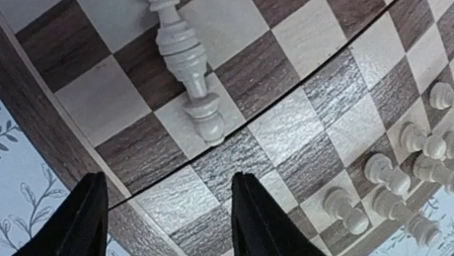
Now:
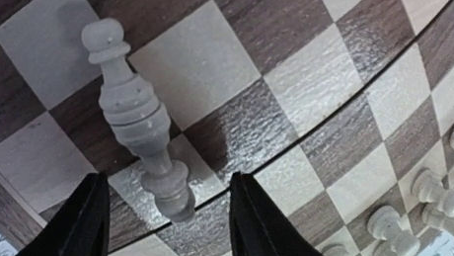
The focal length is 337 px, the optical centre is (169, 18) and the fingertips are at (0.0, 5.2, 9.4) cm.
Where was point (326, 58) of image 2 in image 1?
[316, 18]
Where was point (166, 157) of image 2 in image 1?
[204, 84]
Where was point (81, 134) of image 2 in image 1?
[137, 73]
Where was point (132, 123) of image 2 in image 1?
[180, 52]
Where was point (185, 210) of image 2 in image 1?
[216, 134]
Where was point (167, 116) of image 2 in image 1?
[204, 51]
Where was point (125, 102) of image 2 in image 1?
[176, 37]
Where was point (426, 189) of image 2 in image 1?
[412, 138]
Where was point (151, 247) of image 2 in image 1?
[186, 178]
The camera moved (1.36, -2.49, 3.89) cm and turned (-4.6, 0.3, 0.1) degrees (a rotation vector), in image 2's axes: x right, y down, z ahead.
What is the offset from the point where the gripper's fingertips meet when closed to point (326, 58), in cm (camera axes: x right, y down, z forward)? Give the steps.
Match in image 1: (316, 18)
Lens distortion: large, but it mostly cancels out here
With the camera's turn undone = (316, 18) rotated by (4.6, -0.3, -0.1) degrees = (314, -9)
Shift in y = -9 - 58 = -67 px
Pixels from centre = -9 - 18 = -27 px
Depth = (focal length · move down - pixels from centre · move ahead) / shift = (337 · (-2.49) - (-27) · 3.89) / (-67) = (-839.13 - (-105.03)) / (-67) = -734.1 / (-67) = 11.0 cm
Right of the camera ≈ 5.5 cm
Down from the camera ≈ 1.4 cm
Offset = (right, down, depth) - fingertips = (5.5, 1.4, 11.0) - (0.0, 5.2, 9.4) = (5.5, -3.8, 1.6) cm
Would closing now pinch that exact spot? no
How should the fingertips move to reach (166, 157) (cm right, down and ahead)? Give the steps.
Match in image 1: (204, 84)
Lens distortion: small
With the camera's turn undone = (204, 84) rotated by (4.6, -0.3, -0.1) degrees = (202, 56)
Shift in y = 56 - 157 = -101 px
Pixels from centre = 56 - 18 = 38 px
Depth = (focal length · move down - pixels from centre · move ahead) / shift = (337 · (-2.49) - 38 · 3.89) / (-101) = (-839.13 - 147.82) / (-101) = -986.95 / (-101) = 9.8 cm
Right of the camera ≈ -0.1 cm
Down from the camera ≈ 4.3 cm
Offset = (right, down, depth) - fingertips = (-0.1, 4.3, 9.8) - (0.0, 5.2, 9.4) = (-0.1, -0.9, 0.4) cm
Would closing now pinch that exact spot? maybe
